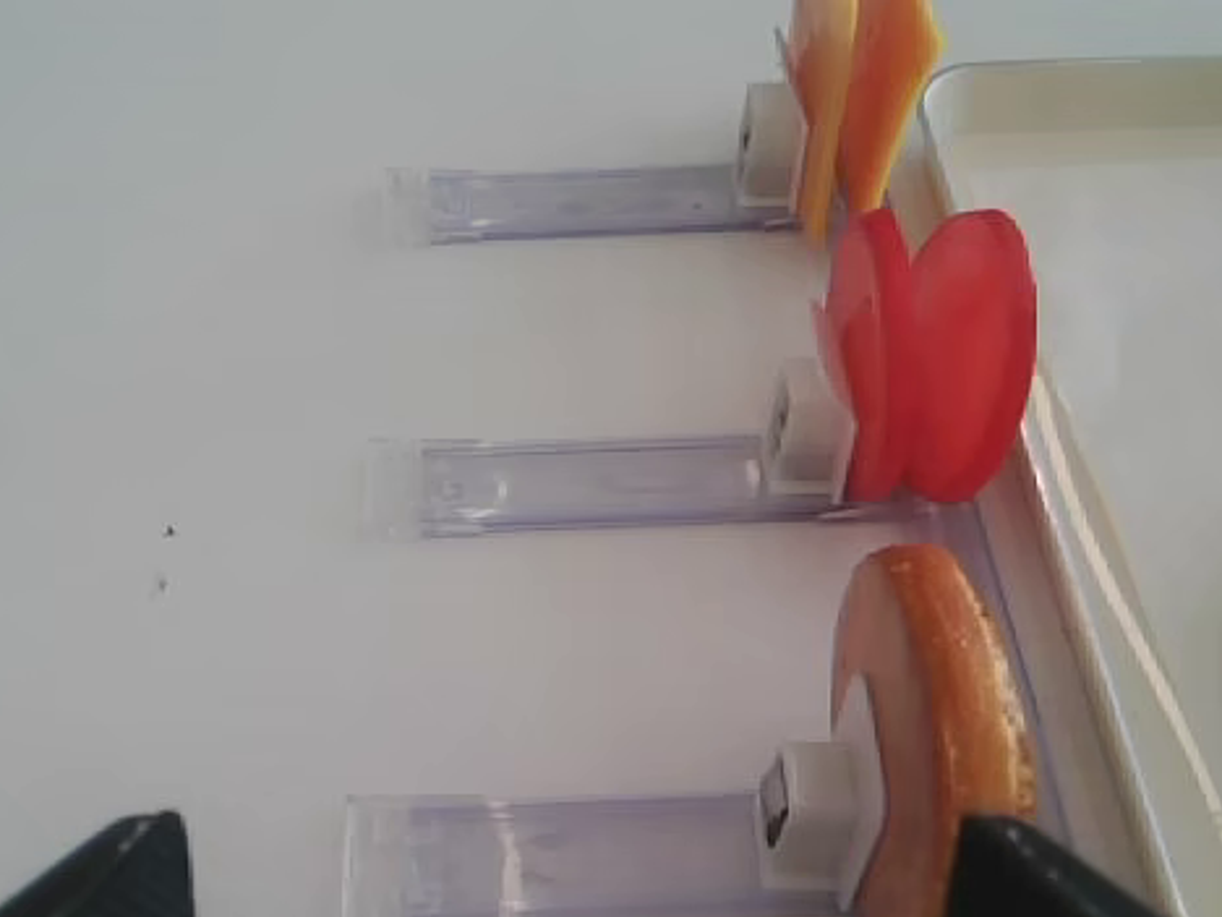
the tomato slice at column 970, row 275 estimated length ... 78 mm.
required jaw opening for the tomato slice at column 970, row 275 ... 28 mm.
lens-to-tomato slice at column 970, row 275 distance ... 349 mm.
